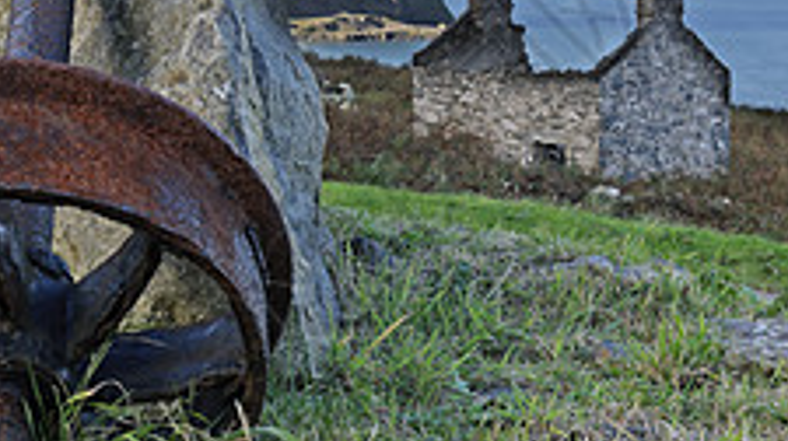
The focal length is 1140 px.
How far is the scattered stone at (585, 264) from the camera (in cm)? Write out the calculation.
Opposite edges: (555, 263), (616, 269)
Actual size ~ 33.4 cm
Apparent size = sqrt((616 - 555)**2 + (269 - 263)**2) = 61 px
Depth = focal length * actual size / apparent size = 1140 * 33.4 / 61 = 624.2 cm
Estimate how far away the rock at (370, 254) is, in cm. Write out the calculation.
Opposite edges: (342, 243), (397, 261)
Actual size ~ 30.7 cm
Apparent size = sqrt((397 - 342)**2 + (261 - 243)**2) = 58 px
Depth = focal length * actual size / apparent size = 1140 * 30.7 / 58 = 603.4 cm
